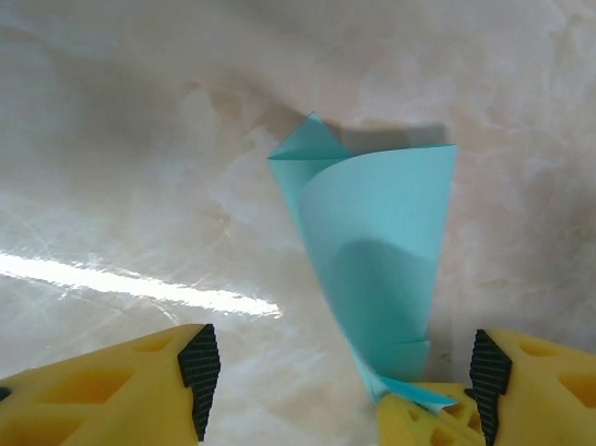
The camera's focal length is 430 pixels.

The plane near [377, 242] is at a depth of 17.1cm.
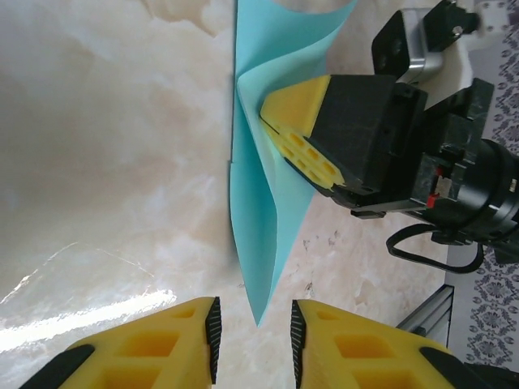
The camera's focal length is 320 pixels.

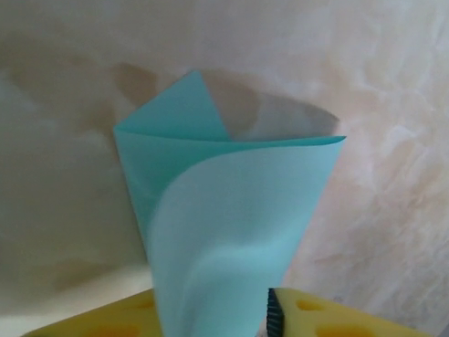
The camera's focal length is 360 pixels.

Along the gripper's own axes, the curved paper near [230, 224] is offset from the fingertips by 0.1cm right, 1.3cm up and 1.8cm forward.
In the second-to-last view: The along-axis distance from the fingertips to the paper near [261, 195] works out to 11.0cm.
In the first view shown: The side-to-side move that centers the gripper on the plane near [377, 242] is 1.3cm right.
